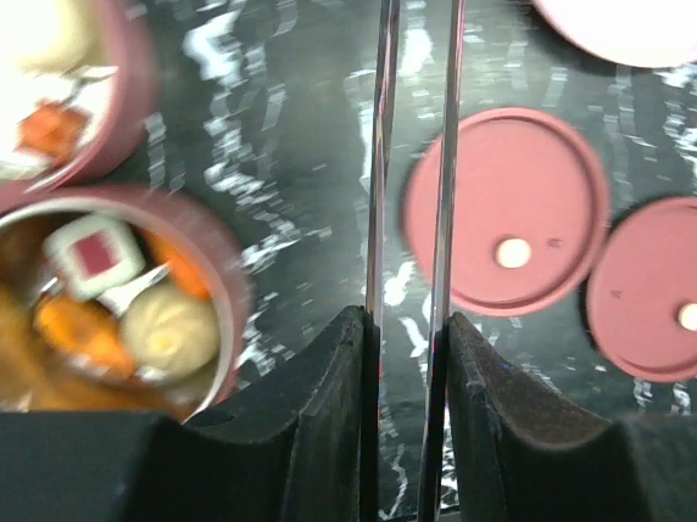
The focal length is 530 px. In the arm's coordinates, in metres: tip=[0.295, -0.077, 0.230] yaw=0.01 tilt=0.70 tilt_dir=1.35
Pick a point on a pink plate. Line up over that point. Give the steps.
Pink plate: pixel (646, 17)
Going straight down, the gripper lands at: (346, 216)
Gap right in the picture ≈ 0.205 m
Gap up in the picture ≈ 0.135 m
Picture right, in the arm's axes = (cos(yaw), sin(yaw)) = (cos(0.01), sin(0.01)) = (1.000, 0.010)
Picture up, in the arm's axes = (-sin(yaw), cos(yaw)) = (-0.010, 1.000)
Move = gap right × picture right + gap up × picture up = 0.205 × (1.000, 0.010) + 0.135 × (-0.010, 1.000) = (0.204, 0.137) m
Target = tip + move = (0.295, -0.077) + (0.204, 0.137) = (0.499, 0.060) m
Length of the move = √(0.204² + 0.137²) = 0.246 m
Lined up before the move (within 0.02 m)? 0.246 ≥ 0.02, so no
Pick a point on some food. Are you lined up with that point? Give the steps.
Food: pixel (168, 321)
Going straight down, the gripper lands at: (346, 216)
Gap right in the picture ≈ -0.109 m
Gap up in the picture ≈ -0.056 m
Picture right, in the arm's axes = (cos(yaw), sin(yaw)) = (cos(0.01), sin(0.01)) = (1.000, 0.010)
Picture up, in the arm's axes = (-sin(yaw), cos(yaw)) = (-0.010, 1.000)
Move = gap right × picture right + gap up × picture up = -0.109 × (1.000, 0.010) + (-0.056) × (-0.010, 1.000) = (-0.108, -0.057) m
Target = tip + move = (0.295, -0.077) + (-0.108, -0.057) = (0.187, -0.134) m
Length of the move = √((-0.108)² + (-0.057)²) = 0.122 m
Lined up (within 0.02 m)? 0.122 ≥ 0.02, so no
